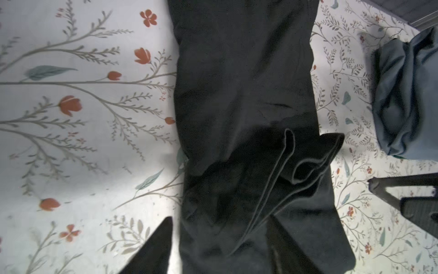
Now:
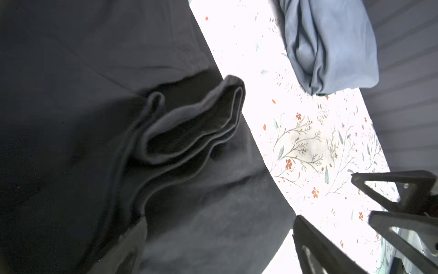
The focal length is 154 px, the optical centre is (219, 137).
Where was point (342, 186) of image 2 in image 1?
[396, 254]
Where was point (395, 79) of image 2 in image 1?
out of view
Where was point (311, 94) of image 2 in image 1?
[387, 153]
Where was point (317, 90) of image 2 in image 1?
[396, 153]
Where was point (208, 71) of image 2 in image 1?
[310, 114]
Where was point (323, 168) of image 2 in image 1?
[381, 228]
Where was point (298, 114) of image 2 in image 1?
[369, 168]
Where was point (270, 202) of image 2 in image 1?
[336, 239]
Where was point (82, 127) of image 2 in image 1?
[237, 138]
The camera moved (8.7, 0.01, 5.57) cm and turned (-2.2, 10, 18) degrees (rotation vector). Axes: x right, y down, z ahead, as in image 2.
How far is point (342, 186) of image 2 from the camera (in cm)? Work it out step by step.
In image 1: (396, 254)
Lens distortion: small, but non-square pixels can throw off triangulation
Depth ~ 30.9 cm
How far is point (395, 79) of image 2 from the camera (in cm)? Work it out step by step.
In image 1: out of view, so can't triangulate
Depth ~ 42.6 cm
